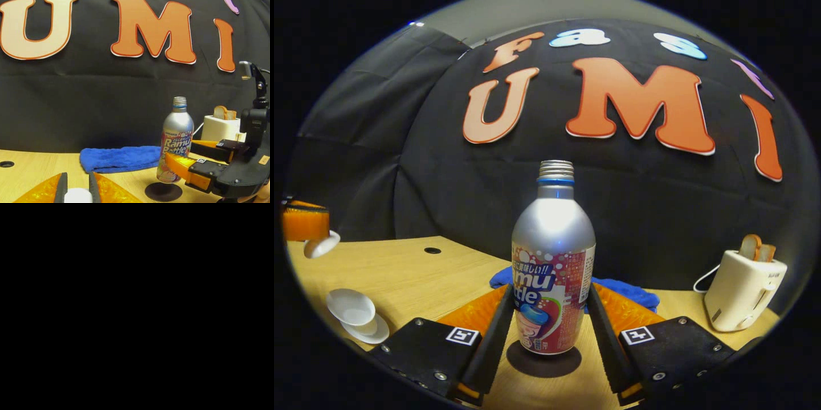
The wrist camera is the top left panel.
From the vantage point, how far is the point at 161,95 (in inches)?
24.03

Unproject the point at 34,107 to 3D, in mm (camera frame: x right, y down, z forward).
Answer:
(-343, 22, 476)

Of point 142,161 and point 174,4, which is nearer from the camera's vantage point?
point 142,161

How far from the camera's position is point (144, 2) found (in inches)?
21.52

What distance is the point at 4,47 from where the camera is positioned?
399mm

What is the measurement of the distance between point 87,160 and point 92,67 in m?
0.35

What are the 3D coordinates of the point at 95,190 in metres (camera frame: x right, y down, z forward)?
(-0.023, 0.074, 0.099)

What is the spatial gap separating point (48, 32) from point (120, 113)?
42.3 cm

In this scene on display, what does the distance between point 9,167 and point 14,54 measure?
1.453ft

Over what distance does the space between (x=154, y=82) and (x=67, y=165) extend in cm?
44.7

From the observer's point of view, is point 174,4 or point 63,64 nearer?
point 63,64

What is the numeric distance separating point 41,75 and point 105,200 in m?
0.51

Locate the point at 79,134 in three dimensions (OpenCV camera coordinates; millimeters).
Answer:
(-199, 140, 556)

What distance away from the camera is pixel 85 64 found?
518 millimetres

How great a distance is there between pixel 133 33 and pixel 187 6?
0.33 metres

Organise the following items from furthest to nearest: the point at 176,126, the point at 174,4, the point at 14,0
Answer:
the point at 174,4, the point at 14,0, the point at 176,126

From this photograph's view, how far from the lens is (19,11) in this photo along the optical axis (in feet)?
1.30

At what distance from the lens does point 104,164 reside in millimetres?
444

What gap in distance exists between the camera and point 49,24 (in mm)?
454

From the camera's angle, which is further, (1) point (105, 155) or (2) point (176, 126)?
(1) point (105, 155)

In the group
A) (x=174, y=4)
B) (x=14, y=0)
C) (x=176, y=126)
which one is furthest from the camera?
(x=174, y=4)

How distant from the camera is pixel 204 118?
0.68 meters

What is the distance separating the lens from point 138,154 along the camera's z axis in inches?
21.14
